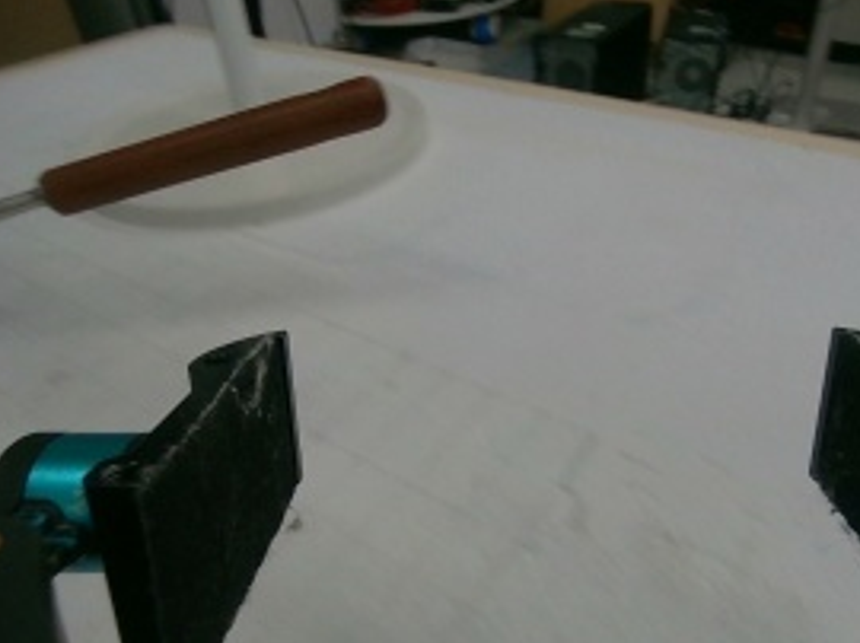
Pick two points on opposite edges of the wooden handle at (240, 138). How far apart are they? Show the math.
Real size ≈ 12.4 cm
Edges: (43, 196), (382, 97)
Size in the image = sqrt((382 - 43)^2 + (196 - 97)^2) = 353 px
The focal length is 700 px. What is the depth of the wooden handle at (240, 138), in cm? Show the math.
Distance = focal length * real size / size in the image = 700 * 12.4 / 353 = 24.6 cm
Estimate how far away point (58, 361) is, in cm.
26.5
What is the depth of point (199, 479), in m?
0.07
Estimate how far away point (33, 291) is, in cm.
30.6
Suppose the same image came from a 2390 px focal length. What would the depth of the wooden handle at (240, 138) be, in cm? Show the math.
Distance = focal length * real size / size in the image = 2390 * 12.4 / 353 = 84.0 cm
